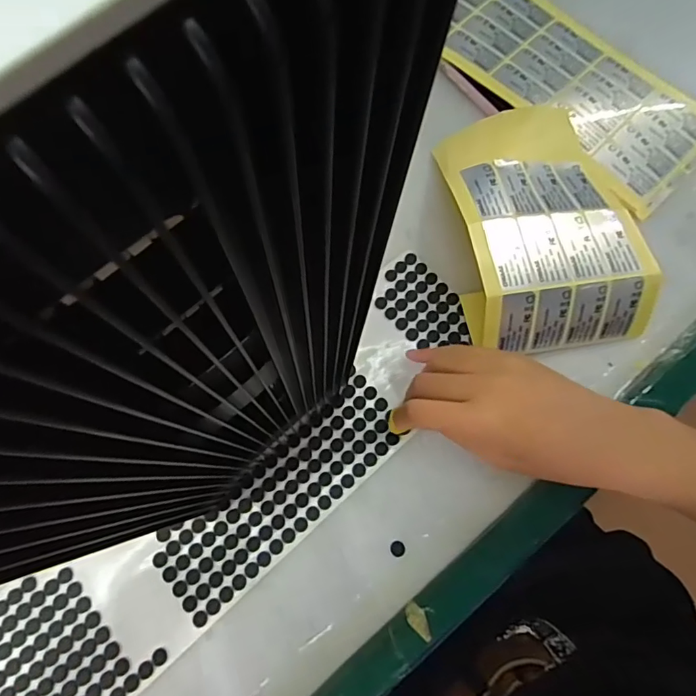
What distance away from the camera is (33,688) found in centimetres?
32.3

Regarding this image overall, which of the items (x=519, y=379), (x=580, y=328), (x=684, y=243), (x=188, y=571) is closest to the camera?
(x=519, y=379)

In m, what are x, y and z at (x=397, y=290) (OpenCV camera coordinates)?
(0.039, -0.047, 0.401)

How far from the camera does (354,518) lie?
359 mm

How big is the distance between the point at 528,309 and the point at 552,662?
0.253m

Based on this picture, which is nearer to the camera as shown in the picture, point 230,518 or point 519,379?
point 519,379

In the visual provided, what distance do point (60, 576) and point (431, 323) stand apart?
0.319 metres

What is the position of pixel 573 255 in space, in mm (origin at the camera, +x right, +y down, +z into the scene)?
(157, -66, 363)

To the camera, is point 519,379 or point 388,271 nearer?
point 519,379

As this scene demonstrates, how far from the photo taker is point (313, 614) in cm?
34.2

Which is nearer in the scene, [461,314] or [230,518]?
[230,518]

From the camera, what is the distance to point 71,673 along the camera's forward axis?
327mm

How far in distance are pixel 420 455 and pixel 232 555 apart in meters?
0.148

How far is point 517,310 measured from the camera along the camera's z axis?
1.185 ft

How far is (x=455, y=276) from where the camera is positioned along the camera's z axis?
0.404 meters

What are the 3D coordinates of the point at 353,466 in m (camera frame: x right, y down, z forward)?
(0.003, 0.084, 0.368)

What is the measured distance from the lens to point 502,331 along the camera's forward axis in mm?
369

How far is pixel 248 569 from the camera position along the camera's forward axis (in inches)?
13.66

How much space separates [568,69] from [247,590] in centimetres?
49.7

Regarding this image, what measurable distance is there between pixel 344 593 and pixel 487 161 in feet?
1.078

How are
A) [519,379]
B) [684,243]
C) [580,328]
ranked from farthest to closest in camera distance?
1. [684,243]
2. [580,328]
3. [519,379]

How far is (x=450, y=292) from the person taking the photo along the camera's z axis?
40.3 centimetres

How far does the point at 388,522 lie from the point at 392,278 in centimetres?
18.1
